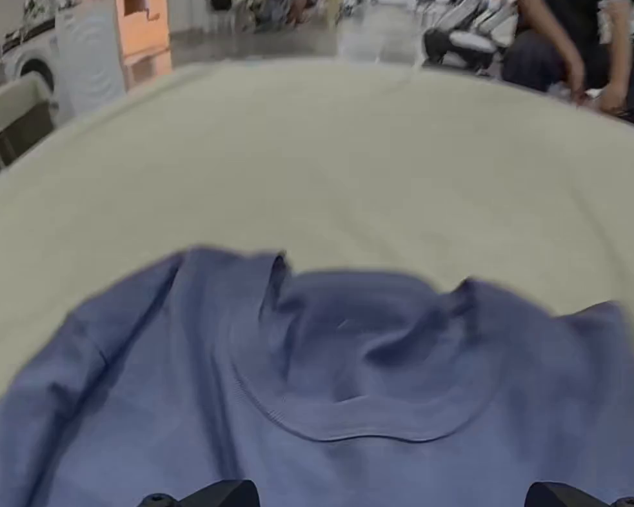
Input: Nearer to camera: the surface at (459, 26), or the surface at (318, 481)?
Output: the surface at (318, 481)
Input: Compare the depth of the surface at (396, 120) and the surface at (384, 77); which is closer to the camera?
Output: the surface at (396, 120)
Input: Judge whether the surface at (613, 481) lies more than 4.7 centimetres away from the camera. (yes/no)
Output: yes
